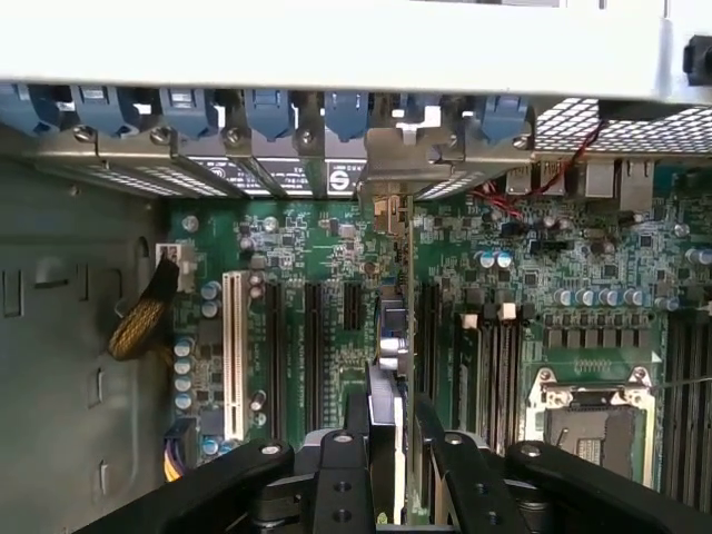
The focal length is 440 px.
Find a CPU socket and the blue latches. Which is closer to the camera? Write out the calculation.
CPU socket: pixel (590, 416), depth ≈ 24.4 cm
Blue latches: pixel (267, 112), depth ≈ 11.0 cm
Compare the depths: 11.0 < 24.4
Closer: blue latches
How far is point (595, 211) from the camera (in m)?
0.235
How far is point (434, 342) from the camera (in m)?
0.234
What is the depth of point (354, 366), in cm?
23.8
